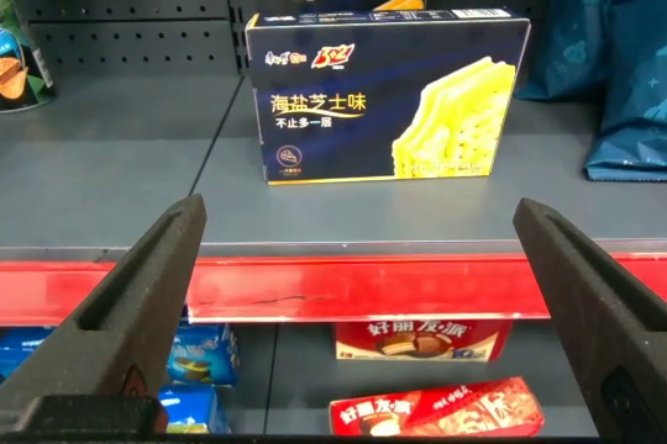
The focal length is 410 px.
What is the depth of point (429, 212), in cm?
26.8
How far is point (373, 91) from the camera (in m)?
0.267
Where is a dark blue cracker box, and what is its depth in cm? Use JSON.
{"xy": [197, 417], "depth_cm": 45.6}
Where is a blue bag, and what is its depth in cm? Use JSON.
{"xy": [663, 141], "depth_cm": 27.4}
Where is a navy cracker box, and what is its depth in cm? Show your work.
Location: (383, 84)
Edge pixels: (254, 99), (511, 91)
Size in pixels = sqrt((511 - 254)^2 + (99 - 91)^2) = 257 px
Physical size ≈ 17.1 cm
Distance from the camera = focal length * physical size / size in pixels = 410 * 17.1 / 257 = 27.3 cm
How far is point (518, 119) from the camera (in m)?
0.374
